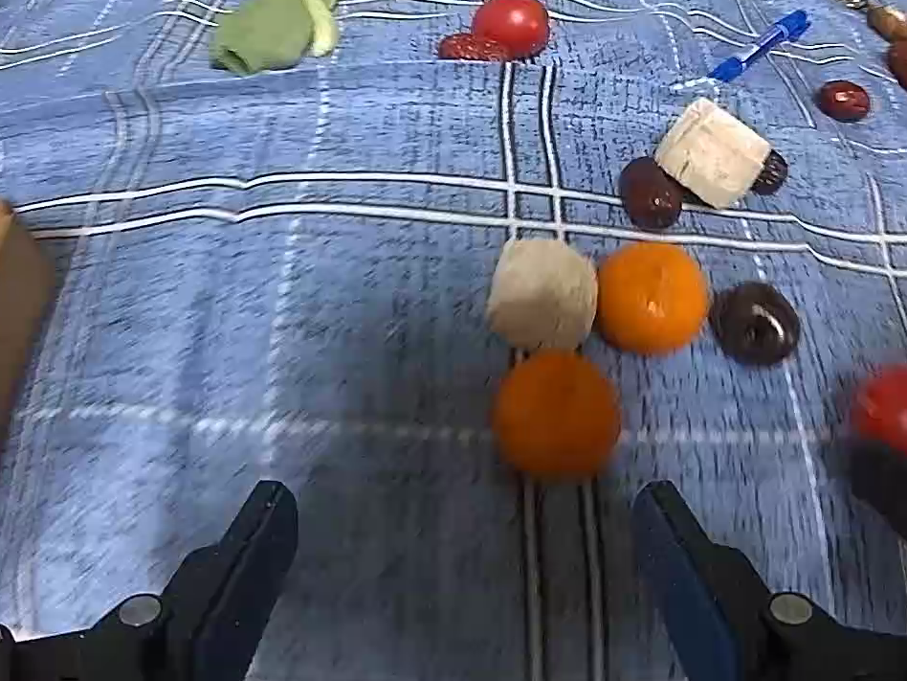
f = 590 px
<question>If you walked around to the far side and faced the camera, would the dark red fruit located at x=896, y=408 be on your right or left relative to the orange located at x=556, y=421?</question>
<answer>left</answer>
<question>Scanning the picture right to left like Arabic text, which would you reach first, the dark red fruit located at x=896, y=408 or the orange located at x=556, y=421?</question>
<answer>the dark red fruit</answer>
